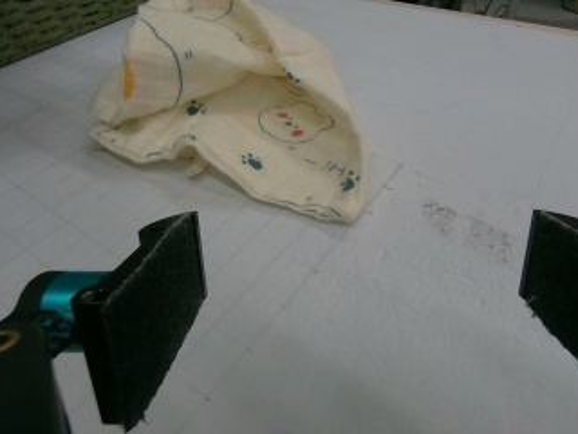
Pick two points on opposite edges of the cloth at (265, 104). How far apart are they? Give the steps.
Physical span ≈ 15.0 cm
Edge pixels: (124, 60), (358, 133)
Span in pixels = √((358 − 124)² + (133 − 60)²) = 245 px
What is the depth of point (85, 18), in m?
0.42
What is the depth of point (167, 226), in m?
0.09
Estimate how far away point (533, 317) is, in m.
0.17
